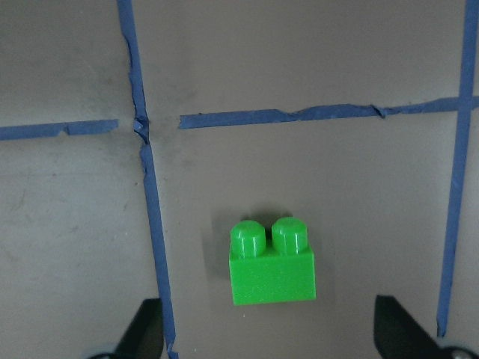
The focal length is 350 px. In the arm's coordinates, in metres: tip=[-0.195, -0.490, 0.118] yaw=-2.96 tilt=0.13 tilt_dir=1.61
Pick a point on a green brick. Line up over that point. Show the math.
Green brick: pixel (270, 271)
Where the gripper would land: (259, 227)
Gap right in the picture ≈ 0.008 m
Gap up in the picture ≈ -0.031 m
Picture right, in the arm's axes = (cos(yaw), sin(yaw)) = (cos(-2.96), sin(-2.96)) = (-0.984, -0.181)
Picture up, in the arm's axes = (-sin(yaw), cos(yaw)) = (0.181, -0.984)
Move = gap right × picture right + gap up × picture up = 0.008 × (-0.984, -0.181) + (-0.031) × (0.181, -0.984) = (-0.013, 0.029) m
New position = tip + move = (-0.195, -0.490) + (-0.013, 0.029) = (-0.208, -0.461) m
Length of the move = √((-0.013)² + 0.029²) = 0.032 m
Already lined up (within 0.02 m)? 0.032 ≥ 0.02, so no
